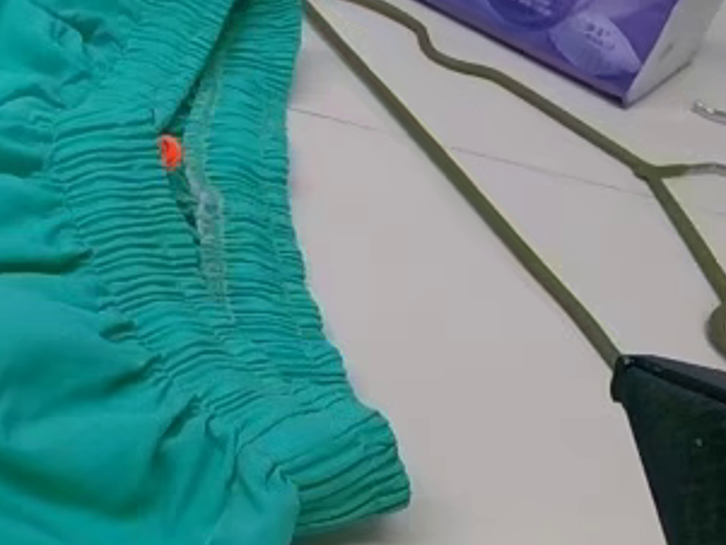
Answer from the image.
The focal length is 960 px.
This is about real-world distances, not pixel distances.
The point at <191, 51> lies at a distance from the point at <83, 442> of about 154 mm.
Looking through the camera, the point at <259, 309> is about 220 mm away.
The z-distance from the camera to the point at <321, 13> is 393 mm.
